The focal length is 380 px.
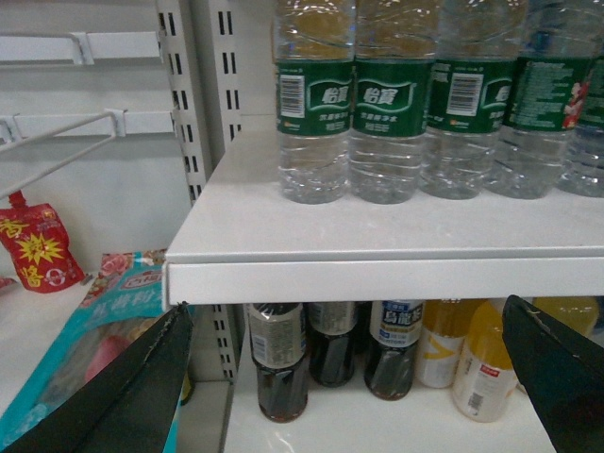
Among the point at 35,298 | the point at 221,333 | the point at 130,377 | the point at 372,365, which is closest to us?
the point at 130,377

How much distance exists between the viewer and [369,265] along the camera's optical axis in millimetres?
266

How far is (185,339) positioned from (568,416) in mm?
89

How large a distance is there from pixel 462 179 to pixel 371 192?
8.3 centimetres

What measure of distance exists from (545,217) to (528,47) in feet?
0.446

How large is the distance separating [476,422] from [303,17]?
0.488m

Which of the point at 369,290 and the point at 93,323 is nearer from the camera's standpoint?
the point at 369,290

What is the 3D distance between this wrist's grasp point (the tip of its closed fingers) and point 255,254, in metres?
0.176

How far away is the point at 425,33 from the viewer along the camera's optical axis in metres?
0.271

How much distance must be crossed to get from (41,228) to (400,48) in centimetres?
58.3

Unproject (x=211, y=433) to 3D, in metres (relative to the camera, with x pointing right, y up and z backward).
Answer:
(-0.191, -0.384, -0.728)

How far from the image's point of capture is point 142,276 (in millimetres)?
583

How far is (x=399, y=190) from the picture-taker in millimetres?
331

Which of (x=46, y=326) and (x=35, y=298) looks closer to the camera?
(x=46, y=326)

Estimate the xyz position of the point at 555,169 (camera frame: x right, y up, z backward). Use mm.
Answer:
(217, 59, -332)

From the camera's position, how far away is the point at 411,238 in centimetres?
28.3

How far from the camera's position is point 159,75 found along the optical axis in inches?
20.61

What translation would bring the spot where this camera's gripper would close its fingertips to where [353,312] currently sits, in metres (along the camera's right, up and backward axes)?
(0.044, -0.071, -0.360)

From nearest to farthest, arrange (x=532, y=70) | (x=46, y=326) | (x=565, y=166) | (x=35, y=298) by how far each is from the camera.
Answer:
(x=532, y=70)
(x=565, y=166)
(x=46, y=326)
(x=35, y=298)

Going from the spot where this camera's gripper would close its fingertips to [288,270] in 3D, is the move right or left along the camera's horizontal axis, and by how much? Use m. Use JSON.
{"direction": "left", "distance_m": 0.024}

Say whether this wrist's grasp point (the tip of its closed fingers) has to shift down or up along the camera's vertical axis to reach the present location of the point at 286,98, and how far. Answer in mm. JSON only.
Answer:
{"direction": "up", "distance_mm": 130}

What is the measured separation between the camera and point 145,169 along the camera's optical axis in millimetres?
589

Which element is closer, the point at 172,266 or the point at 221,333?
the point at 172,266

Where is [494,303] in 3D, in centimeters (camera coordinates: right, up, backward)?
(19.9, -7.3, -40.8)

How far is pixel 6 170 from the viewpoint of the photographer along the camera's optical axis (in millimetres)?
572

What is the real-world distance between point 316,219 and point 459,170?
13.5cm

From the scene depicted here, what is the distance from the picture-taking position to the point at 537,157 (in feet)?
1.056
